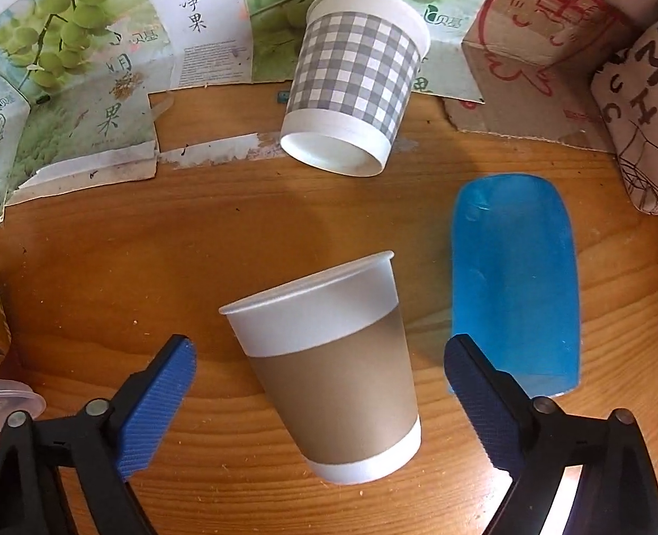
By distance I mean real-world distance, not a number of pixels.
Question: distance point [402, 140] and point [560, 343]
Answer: Looks like 0.141 m.

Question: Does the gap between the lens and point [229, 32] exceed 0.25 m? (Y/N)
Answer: N

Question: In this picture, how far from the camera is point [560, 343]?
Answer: About 0.113 m.

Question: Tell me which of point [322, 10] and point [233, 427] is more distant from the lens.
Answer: I'd go with point [233, 427].

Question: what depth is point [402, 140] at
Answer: Roughly 0.181 m from the viewpoint.

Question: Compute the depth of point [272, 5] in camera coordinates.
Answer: Looks like 0.150 m.

